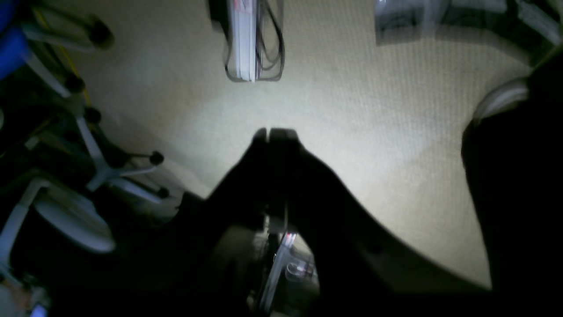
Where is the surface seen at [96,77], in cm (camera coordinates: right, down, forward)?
(-76.6, -33.8, 99.0)

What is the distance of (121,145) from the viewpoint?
1.302m

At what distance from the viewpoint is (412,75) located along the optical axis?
600mm

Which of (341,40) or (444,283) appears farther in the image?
(341,40)

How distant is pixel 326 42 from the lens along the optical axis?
0.612 m

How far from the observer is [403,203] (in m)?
0.899

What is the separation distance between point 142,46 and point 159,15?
0.485ft

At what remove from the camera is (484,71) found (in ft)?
1.784

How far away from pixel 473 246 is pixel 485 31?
0.805 meters

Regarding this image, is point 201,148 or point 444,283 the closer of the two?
point 444,283

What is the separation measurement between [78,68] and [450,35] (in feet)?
4.290

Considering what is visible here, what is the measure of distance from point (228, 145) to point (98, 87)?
62.3cm

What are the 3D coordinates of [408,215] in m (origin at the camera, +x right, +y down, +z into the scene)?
(0.488, 0.216, 0.928)

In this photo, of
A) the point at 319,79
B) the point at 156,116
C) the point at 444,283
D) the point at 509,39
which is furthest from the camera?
the point at 156,116

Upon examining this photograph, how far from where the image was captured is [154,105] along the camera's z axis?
99.2 cm

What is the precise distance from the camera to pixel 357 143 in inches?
31.14

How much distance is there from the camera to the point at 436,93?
611mm

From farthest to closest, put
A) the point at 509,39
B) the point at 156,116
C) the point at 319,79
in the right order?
the point at 156,116 → the point at 319,79 → the point at 509,39

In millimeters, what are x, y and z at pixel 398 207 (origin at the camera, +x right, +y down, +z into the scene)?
(445, 186, 921)

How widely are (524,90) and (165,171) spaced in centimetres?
144.6

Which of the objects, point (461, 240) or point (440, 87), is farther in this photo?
point (461, 240)

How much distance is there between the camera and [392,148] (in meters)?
0.759

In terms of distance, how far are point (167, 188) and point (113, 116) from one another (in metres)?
0.511
